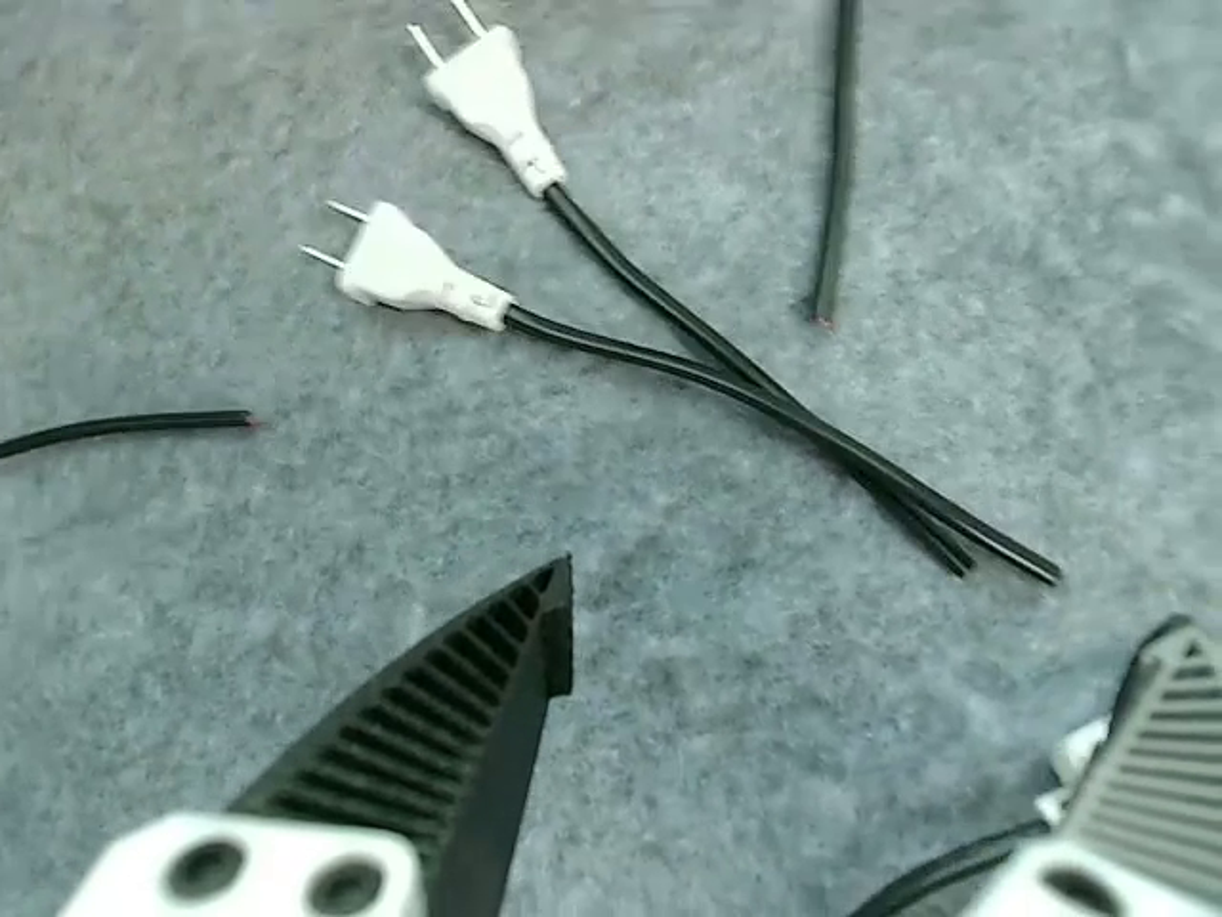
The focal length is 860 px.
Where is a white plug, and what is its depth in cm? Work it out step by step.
Location: (396, 268)
Edges: (386, 304), (435, 240)
Apparent span = sqrt((435 - 386)**2 + (304 - 240)**2) = 81 px
Actual span ~ 1.9 cm
Depth = focal length * actual span / apparent span = 860 * 1.9 / 81 = 20.2 cm
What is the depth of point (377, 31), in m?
0.227
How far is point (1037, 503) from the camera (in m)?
0.176
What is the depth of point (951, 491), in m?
0.179
